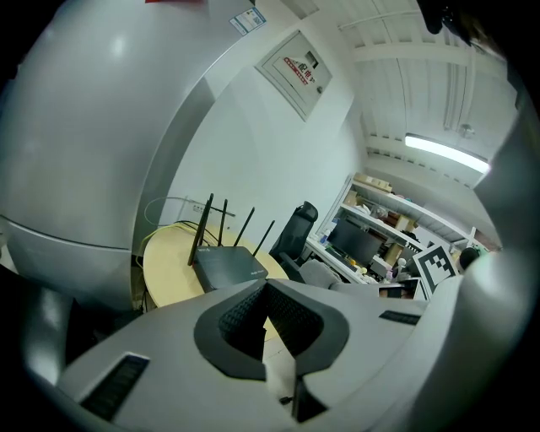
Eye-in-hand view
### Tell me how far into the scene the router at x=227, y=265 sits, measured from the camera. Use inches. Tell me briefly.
The depth is 15.2 inches.

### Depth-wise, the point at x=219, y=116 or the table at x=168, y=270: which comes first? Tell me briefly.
That would be the table at x=168, y=270.

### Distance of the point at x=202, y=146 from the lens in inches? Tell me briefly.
The point at x=202, y=146 sits about 21.0 inches away.

